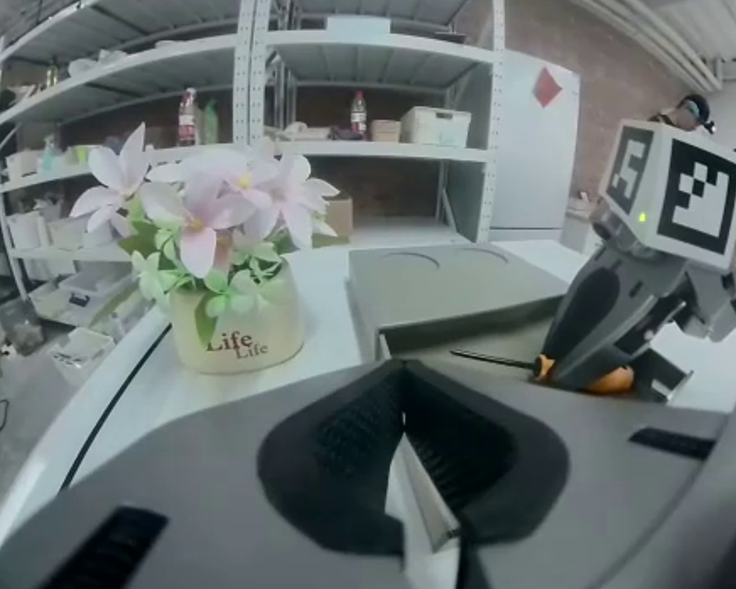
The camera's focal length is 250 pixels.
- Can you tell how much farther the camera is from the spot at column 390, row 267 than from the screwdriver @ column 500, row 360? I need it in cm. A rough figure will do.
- 9 centimetres
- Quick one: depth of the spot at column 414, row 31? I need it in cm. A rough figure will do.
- 100 centimetres
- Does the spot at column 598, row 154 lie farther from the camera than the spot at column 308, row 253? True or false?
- true
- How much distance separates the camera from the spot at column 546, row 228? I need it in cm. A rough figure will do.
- 112 centimetres
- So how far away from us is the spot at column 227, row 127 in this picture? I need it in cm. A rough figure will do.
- 122 centimetres
